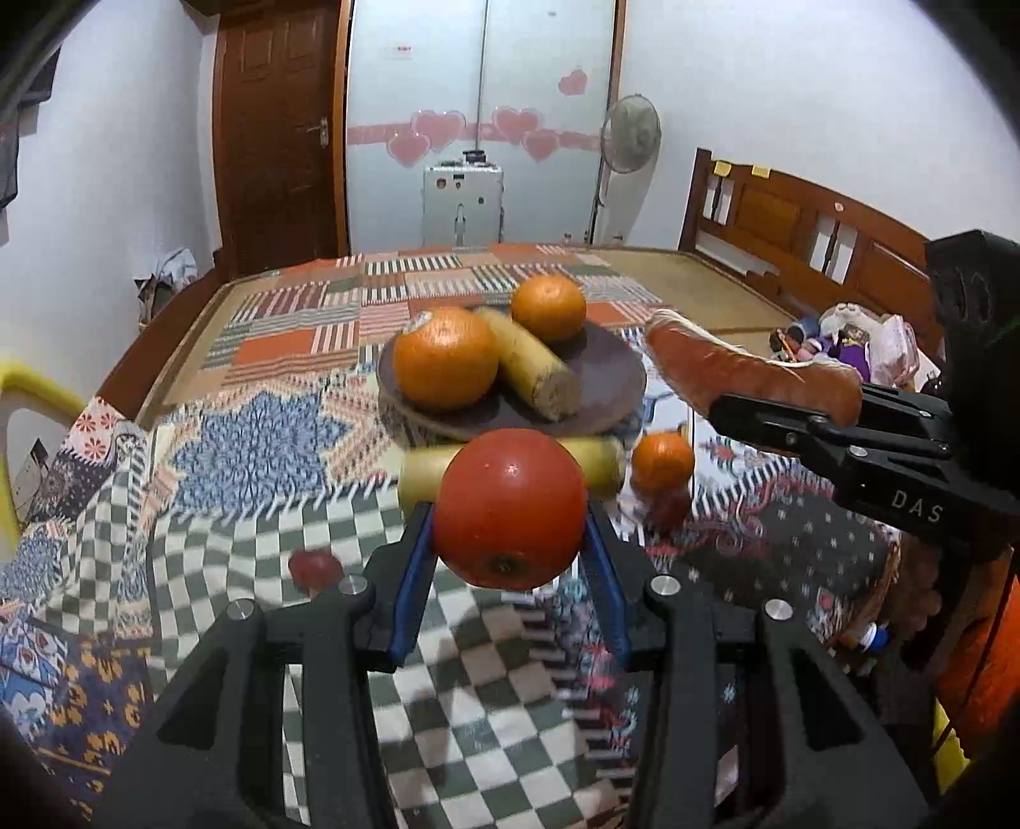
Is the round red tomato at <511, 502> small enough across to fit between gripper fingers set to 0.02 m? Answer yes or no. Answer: no
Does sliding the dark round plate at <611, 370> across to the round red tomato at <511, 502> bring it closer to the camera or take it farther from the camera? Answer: closer
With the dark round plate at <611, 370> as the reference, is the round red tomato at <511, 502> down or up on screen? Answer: down
